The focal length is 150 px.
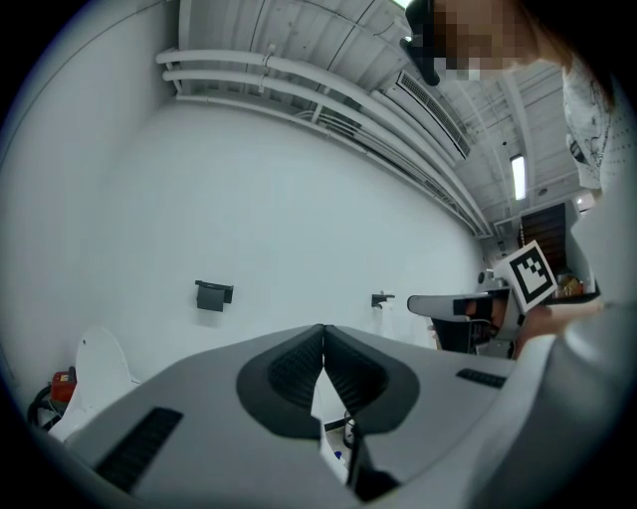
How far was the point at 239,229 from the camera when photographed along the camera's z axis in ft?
2.632

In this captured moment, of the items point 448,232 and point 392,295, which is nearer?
point 392,295

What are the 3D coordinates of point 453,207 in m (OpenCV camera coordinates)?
(2.421, -0.845, 2.120)

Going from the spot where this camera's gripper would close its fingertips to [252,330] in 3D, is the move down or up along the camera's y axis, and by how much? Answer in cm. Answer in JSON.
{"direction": "down", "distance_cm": 36.5}

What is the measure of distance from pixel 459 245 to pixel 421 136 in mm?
2196

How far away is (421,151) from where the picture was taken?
4.134ft

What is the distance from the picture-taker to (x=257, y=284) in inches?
31.11

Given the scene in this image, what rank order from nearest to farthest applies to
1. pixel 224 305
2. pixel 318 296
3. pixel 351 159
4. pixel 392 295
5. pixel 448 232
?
pixel 224 305 → pixel 318 296 → pixel 392 295 → pixel 351 159 → pixel 448 232

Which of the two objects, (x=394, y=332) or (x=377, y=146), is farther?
(x=377, y=146)

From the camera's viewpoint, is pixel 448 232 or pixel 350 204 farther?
pixel 448 232

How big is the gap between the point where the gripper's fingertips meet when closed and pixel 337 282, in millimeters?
906

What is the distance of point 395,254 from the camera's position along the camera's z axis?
130.2 centimetres

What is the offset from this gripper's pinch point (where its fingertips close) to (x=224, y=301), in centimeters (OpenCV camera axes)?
(-50.8, 20.0, 58.9)

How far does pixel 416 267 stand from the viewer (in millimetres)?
1417

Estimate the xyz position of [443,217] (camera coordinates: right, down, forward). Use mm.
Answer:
(2067, -613, 2053)

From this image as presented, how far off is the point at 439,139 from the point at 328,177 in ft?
4.380

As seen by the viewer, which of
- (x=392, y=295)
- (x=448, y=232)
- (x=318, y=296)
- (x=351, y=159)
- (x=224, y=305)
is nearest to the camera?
(x=224, y=305)

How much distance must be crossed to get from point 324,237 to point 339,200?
35.5cm

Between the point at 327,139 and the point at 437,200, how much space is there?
183.7cm

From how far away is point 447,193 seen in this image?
1.824m

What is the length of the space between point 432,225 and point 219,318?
97.94 inches

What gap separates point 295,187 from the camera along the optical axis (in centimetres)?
100.4

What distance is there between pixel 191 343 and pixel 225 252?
536mm

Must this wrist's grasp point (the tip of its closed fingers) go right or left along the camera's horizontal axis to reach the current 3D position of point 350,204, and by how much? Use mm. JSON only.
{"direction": "right", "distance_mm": 252}

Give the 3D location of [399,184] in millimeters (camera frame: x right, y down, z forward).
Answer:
(974, -845, 1603)

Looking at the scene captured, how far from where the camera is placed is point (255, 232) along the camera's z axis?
838mm

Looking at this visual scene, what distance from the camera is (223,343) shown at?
2.136 ft
